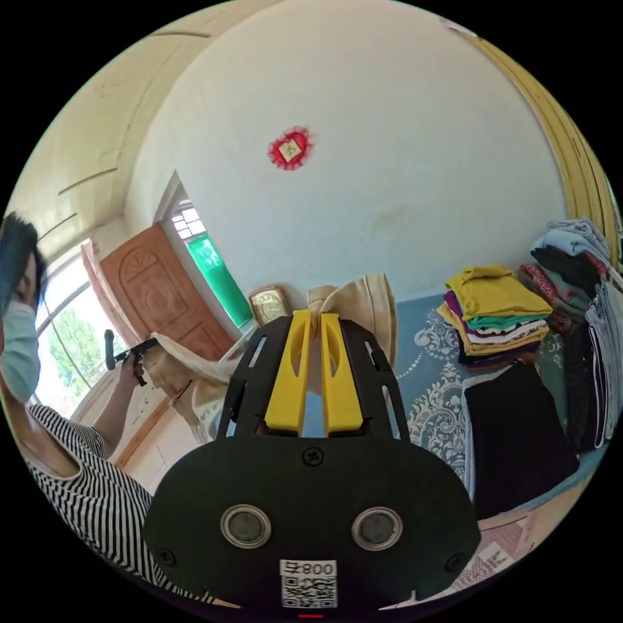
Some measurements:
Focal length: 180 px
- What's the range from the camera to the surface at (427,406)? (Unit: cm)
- Estimated at 53.5 centimeters.
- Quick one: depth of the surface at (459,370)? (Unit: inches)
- Approximately 22.4 inches.
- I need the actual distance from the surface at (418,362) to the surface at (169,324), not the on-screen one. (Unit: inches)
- approx 107.0 inches
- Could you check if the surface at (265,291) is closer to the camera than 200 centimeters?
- Yes.
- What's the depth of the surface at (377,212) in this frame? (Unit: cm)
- Looks like 91.8 centimeters.
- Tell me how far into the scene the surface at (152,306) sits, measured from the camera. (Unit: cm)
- It's roughly 183.9 centimeters from the lens.
